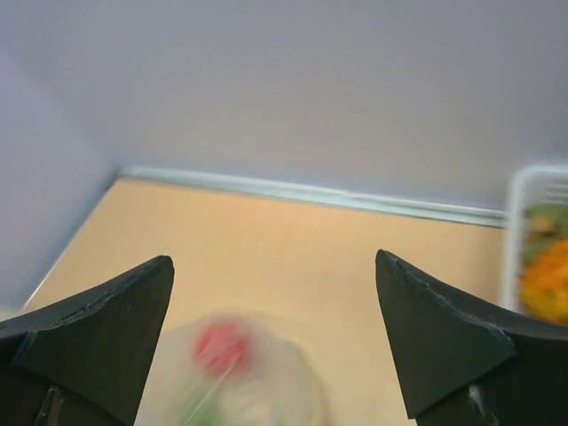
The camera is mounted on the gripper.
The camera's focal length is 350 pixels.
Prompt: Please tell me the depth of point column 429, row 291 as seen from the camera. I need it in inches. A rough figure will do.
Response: 4 inches

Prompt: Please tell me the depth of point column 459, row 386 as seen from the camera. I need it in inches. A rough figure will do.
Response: 3 inches

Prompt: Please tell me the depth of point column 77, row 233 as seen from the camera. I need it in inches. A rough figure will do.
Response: 32 inches

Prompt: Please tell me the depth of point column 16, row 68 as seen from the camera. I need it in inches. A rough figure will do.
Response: 26 inches

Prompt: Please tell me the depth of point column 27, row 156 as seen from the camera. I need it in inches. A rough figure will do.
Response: 29 inches

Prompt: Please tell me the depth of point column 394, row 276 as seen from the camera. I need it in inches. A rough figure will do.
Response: 5 inches

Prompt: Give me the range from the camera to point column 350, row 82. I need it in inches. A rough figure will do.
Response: 18 inches

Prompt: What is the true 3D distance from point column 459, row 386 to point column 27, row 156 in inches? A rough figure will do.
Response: 36 inches

